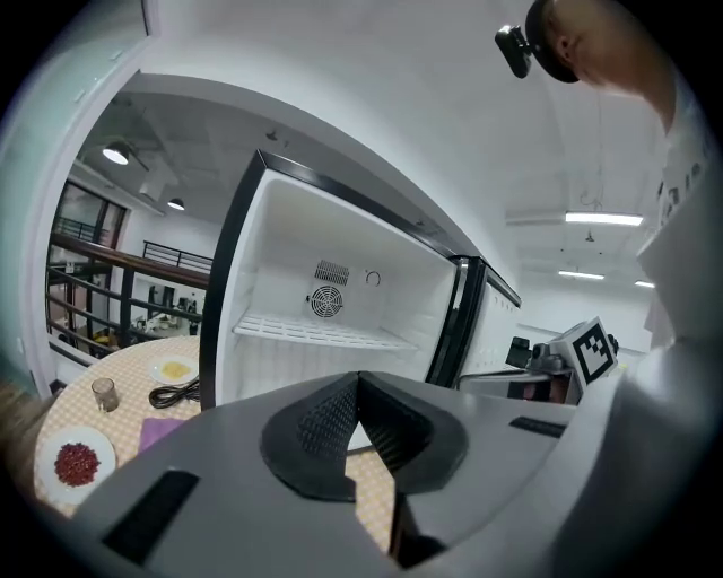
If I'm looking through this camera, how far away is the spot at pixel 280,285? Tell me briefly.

The depth is 36 centimeters.

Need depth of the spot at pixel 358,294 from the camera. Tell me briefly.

The depth is 46 centimeters.

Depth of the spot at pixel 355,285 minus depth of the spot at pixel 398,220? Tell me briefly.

21 centimeters farther.

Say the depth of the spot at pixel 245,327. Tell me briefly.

I'd say 21 centimeters.

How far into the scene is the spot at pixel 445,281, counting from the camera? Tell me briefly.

Approximately 34 centimeters.

